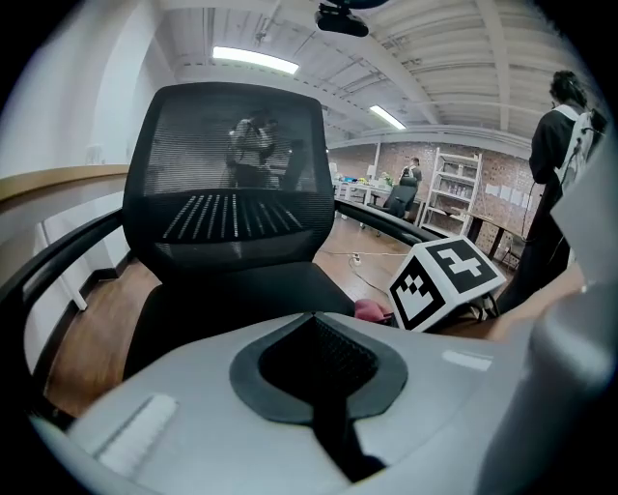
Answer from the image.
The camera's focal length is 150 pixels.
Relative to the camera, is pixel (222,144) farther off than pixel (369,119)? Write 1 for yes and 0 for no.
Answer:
0
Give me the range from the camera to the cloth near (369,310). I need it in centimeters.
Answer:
25 centimeters
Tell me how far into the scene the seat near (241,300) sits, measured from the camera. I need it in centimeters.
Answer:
30 centimeters
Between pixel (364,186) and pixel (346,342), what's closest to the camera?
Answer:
pixel (346,342)
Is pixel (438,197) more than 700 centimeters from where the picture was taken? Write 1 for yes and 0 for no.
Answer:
0
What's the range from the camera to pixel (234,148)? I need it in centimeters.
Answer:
28 centimeters
